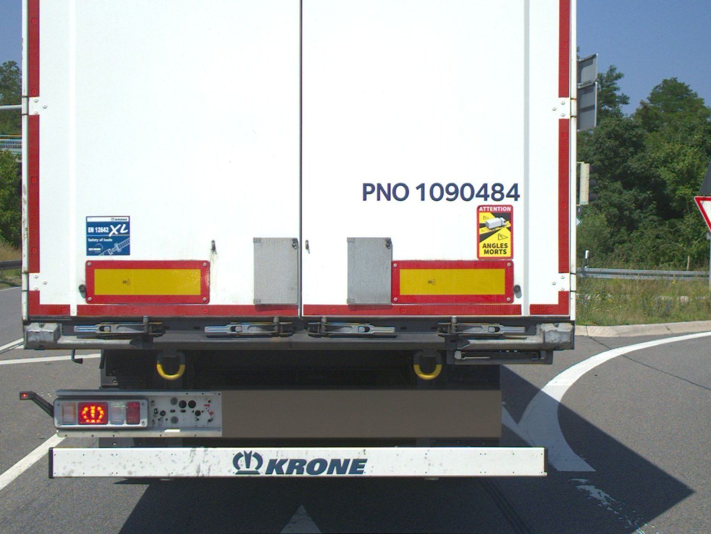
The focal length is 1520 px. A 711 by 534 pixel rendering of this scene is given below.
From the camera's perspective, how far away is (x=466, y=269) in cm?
707

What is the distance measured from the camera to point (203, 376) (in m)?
8.73

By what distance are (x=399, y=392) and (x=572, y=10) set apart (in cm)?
316

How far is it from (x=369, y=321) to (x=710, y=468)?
456 centimetres

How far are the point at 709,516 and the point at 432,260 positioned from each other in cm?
259

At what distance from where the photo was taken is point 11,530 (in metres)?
7.48

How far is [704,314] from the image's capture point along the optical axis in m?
27.1

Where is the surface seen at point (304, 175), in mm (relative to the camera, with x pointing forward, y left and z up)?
(7302, 246, 438)

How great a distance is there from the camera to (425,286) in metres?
6.96

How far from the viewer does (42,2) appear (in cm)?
691

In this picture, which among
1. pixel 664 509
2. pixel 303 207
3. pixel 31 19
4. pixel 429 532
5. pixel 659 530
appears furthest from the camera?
pixel 664 509

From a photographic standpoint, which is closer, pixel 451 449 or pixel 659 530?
pixel 659 530

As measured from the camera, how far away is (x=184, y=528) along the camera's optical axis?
7.85 meters

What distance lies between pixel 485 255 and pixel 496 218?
0.19 meters

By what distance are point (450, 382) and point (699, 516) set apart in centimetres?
175

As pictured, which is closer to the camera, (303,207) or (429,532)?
(303,207)

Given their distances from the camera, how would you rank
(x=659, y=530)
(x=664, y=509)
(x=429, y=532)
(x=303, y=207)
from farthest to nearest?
(x=664, y=509) > (x=659, y=530) > (x=429, y=532) > (x=303, y=207)

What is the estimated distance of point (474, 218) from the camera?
24.3ft

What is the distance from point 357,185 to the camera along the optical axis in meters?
7.19

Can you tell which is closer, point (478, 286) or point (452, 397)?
point (478, 286)

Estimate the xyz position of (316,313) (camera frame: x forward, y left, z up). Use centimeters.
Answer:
(697, 18, -21)

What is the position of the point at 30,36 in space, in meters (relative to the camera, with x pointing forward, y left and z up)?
(6.70, 1.43, 1.01)

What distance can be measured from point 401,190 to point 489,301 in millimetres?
699
